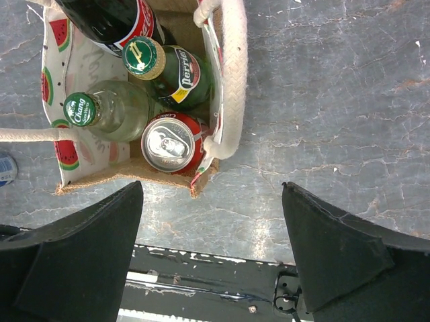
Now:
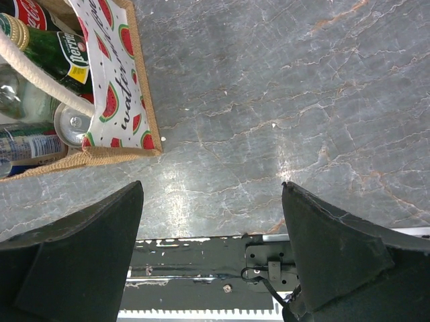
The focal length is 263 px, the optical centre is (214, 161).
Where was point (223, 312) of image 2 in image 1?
out of view
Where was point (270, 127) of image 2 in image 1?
[331, 171]
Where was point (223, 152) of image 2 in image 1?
[279, 184]
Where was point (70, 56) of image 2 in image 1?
[182, 79]
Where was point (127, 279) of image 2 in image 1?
[152, 284]
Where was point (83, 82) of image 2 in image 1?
[179, 101]
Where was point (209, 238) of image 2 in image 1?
[245, 260]
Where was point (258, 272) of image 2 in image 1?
[287, 300]
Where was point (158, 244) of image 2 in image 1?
[192, 257]
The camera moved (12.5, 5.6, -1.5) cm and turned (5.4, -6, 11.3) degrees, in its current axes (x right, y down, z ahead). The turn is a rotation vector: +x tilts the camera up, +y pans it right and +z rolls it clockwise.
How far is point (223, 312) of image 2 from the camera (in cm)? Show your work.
Same point in image 1: out of view, so can't triangulate
Estimated depth ≈ 38.8 cm
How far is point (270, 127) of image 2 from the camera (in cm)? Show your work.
Same point in image 1: (331, 171)
Lens distortion: small
With the camera's turn undone = (331, 171) rotated by (-5.4, 6, -11.3) degrees = (368, 170)
Shift in x = 368 - 270 = 98 px
Pixels from centre = 368 - 214 = 154 px
Depth = (focal length * move right - pixels from centre * move ahead) / shift = (263 * 12.5 - 154 * (-1.5)) / 98 = (3287.5 - (-231)) / 98 = 3518.5 / 98 = 35.9 cm
